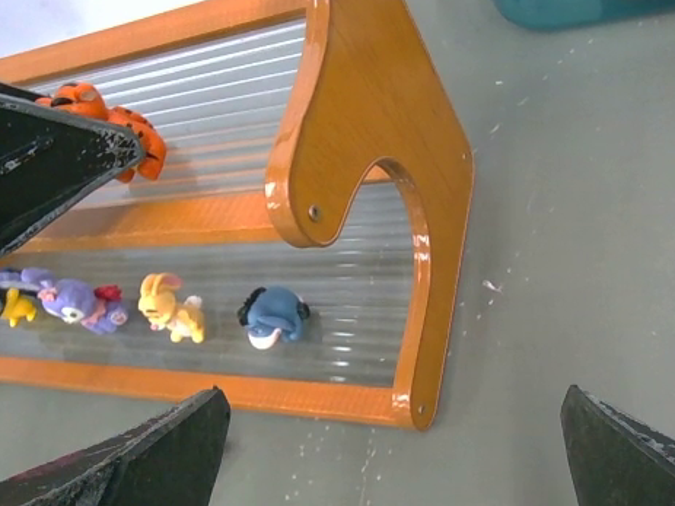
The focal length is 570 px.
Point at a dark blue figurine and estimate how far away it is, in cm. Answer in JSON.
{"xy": [273, 312], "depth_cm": 34.7}
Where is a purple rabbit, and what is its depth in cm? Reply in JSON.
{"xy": [79, 304], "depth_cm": 40.6}
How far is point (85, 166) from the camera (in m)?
0.228
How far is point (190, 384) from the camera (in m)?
0.381
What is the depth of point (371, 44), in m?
0.247
